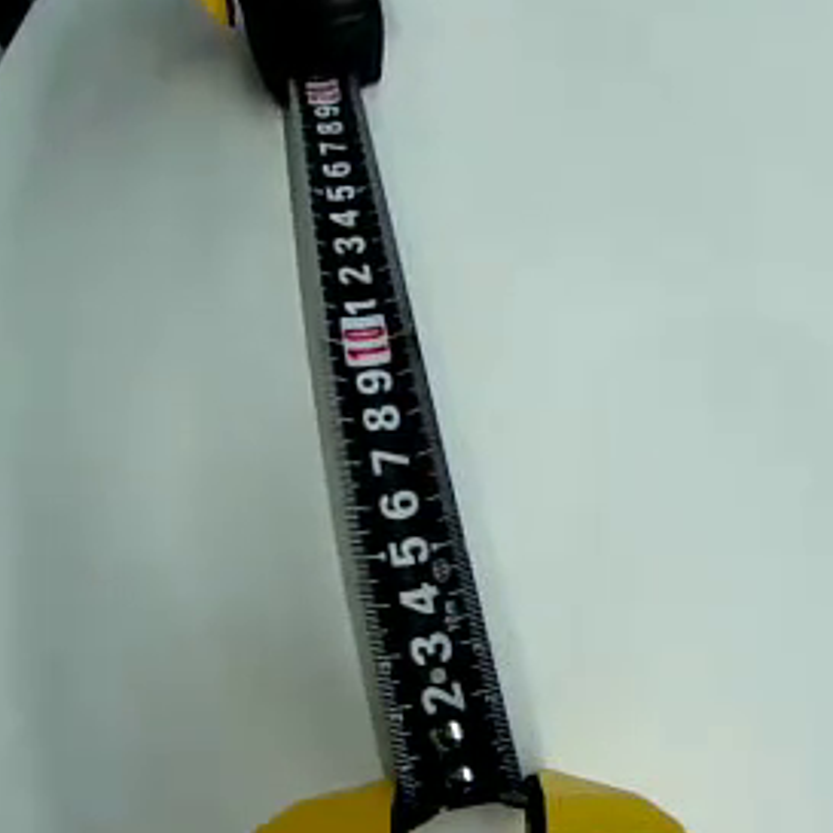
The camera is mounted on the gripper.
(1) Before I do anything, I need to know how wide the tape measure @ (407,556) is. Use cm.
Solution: 2.3
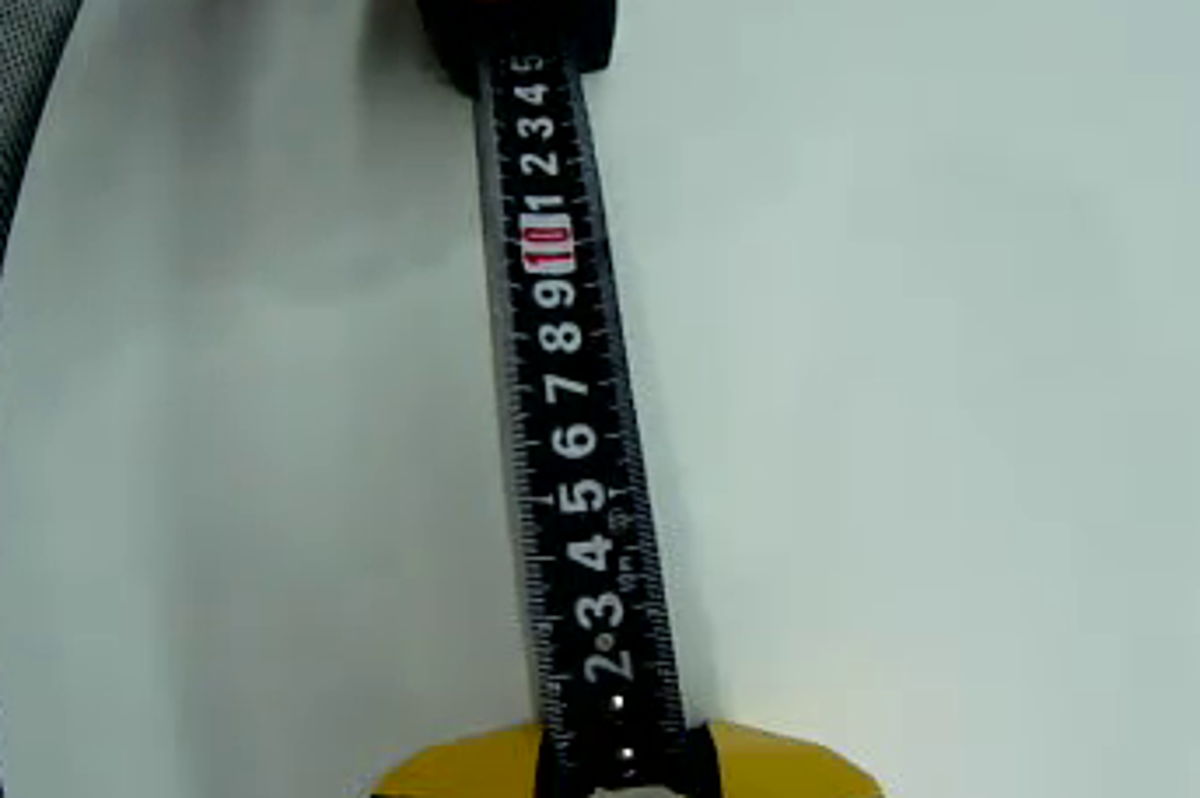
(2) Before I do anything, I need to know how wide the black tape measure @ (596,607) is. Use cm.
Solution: 2.2
